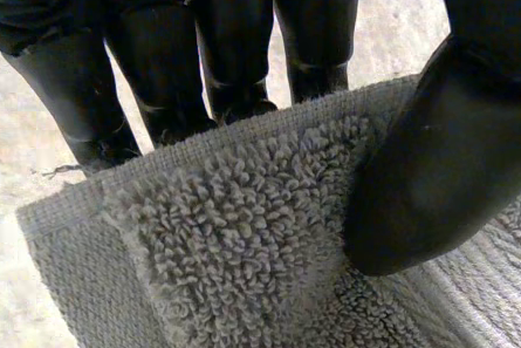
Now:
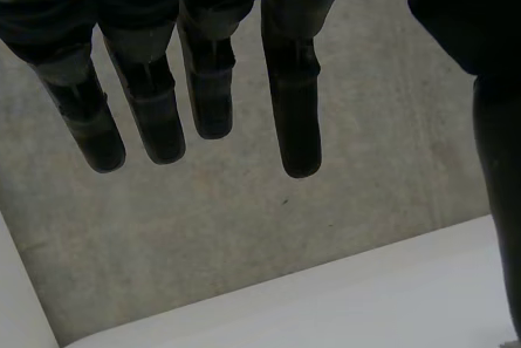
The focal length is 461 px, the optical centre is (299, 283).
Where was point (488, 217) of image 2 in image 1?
hidden
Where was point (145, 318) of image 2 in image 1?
out of view
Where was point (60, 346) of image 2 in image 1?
out of view
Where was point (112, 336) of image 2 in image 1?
out of view
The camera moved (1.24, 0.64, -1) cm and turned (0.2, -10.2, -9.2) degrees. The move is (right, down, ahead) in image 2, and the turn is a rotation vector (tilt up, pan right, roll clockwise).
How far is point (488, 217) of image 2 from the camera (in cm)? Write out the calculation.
Match in image 1: hidden, so can't triangulate
Depth by eye ≈ 66.1 cm
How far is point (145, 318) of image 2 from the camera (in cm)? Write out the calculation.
Match in image 1: out of view, so can't triangulate
Depth by eye ≈ 64.2 cm
